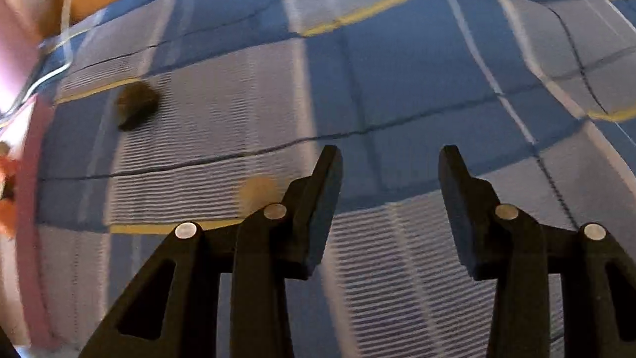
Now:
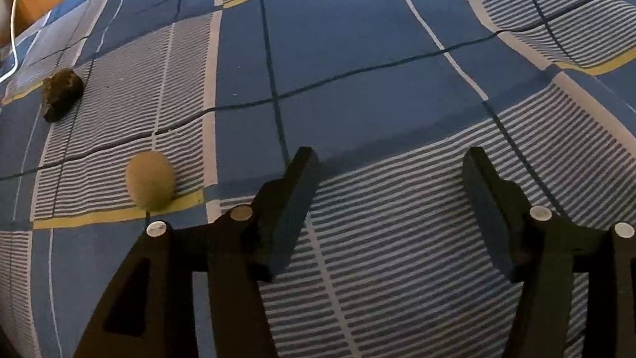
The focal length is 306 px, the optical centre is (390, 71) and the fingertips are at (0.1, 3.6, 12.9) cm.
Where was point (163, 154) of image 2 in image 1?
[263, 174]
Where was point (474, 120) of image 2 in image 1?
[522, 159]
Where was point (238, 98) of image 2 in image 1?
[330, 128]
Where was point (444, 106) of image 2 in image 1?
[500, 146]
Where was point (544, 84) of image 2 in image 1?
[576, 131]
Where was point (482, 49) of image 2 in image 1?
[531, 97]
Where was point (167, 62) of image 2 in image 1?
[252, 86]
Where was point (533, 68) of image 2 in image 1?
[570, 117]
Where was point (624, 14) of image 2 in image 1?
out of view
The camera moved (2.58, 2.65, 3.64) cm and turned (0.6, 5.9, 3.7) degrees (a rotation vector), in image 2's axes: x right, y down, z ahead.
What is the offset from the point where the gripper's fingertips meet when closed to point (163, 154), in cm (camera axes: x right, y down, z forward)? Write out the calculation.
Match in image 1: (263, 174)
Lens distortion: too large to triangulate
Depth ~ 10.5 cm
Right of the camera ~ -10.1 cm
Down from the camera ~ 3.7 cm
Offset = (right, down, depth) - fingertips = (-10.1, 3.7, 10.5) - (0.1, 3.6, 12.9) = (-10.2, 0.1, -2.4) cm
Would the fingertips close on that exact spot? no
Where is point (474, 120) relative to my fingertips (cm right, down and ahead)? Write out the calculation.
Match in image 1: (522, 159)
Lens distortion: too large to triangulate
Depth ~ 13.6 cm
Right of the camera ~ 3.9 cm
Down from the camera ~ 2.3 cm
Offset = (right, down, depth) - fingertips = (3.9, 2.3, 13.6) - (0.1, 3.6, 12.9) = (3.8, -1.3, 0.7) cm
Would the fingertips close on that exact spot? maybe
